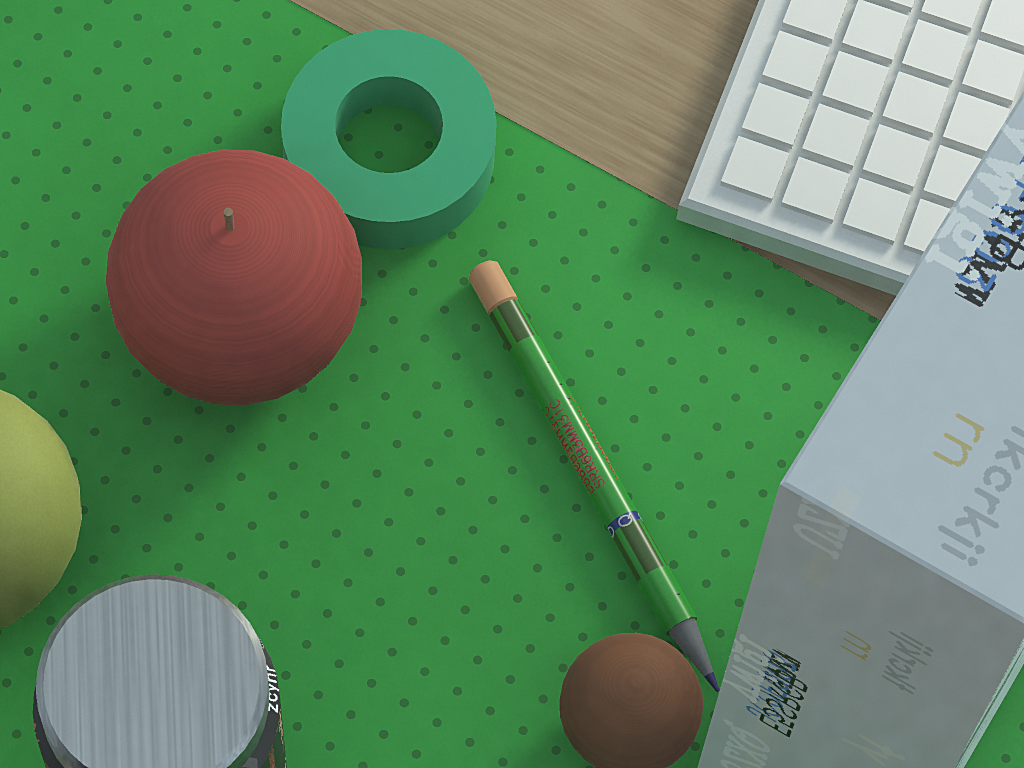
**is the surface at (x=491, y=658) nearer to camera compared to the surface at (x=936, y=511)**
no

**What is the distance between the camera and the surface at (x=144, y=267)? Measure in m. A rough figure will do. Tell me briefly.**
I'd estimate 0.97 m.

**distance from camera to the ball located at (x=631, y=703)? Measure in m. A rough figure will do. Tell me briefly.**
I'd say 0.95 m.

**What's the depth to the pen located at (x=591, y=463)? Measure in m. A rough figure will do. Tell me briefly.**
It's roughly 1.01 m from the lens.

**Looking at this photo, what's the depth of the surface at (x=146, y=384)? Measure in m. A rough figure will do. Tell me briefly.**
Maybe 1.02 m.

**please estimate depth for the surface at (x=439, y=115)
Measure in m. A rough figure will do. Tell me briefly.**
1.04 m, roughly.

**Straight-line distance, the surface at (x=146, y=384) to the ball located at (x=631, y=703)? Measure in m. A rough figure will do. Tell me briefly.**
Looks like 0.18 m.

